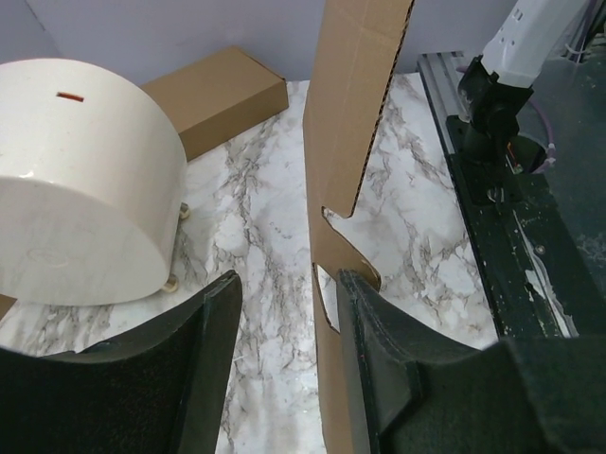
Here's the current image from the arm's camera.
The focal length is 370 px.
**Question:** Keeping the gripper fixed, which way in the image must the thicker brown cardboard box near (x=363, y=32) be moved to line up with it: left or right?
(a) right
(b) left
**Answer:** (b) left

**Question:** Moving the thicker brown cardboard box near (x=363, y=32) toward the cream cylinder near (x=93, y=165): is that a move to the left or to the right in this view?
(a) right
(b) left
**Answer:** (b) left

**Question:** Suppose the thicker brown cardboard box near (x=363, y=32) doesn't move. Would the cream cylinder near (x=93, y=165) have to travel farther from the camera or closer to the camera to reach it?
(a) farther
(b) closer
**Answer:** (b) closer

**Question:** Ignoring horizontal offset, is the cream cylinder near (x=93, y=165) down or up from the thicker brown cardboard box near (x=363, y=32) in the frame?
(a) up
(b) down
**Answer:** (b) down

